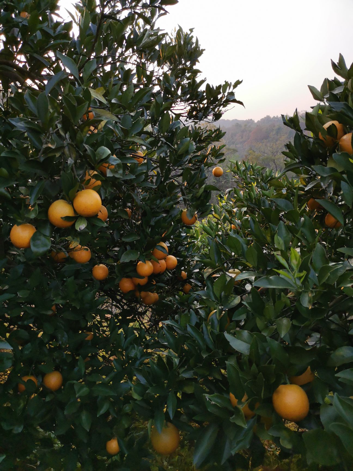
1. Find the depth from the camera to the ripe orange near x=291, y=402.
29.9 inches.
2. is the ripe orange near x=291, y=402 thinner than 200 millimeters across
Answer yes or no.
Yes.
